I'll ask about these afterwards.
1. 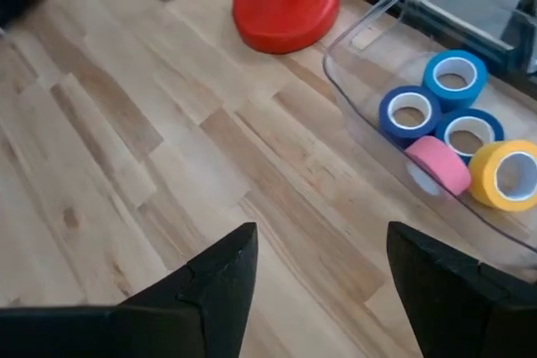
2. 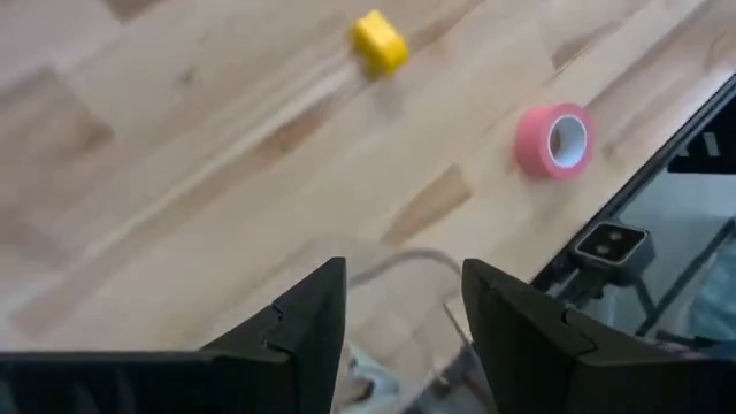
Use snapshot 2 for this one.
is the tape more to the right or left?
right
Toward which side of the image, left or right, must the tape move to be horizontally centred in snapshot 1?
left
